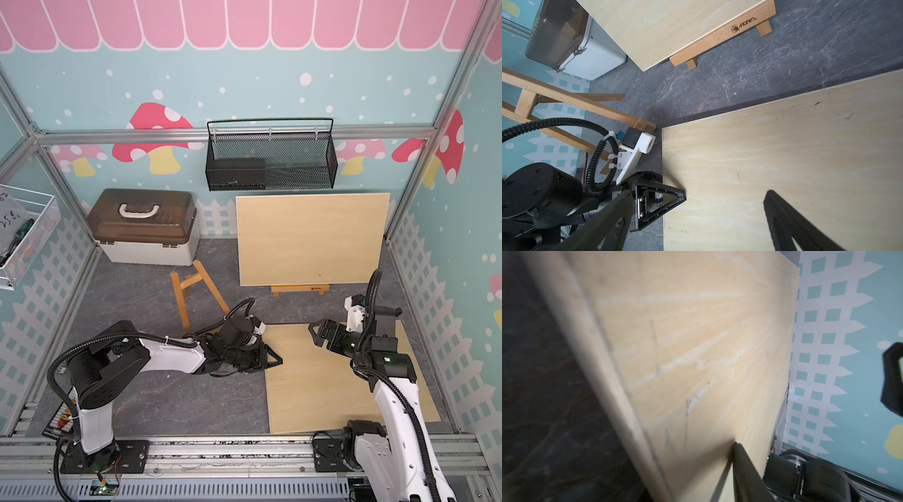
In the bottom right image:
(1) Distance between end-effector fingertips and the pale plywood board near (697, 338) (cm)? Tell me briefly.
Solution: The gap is 7.7 centimetres.
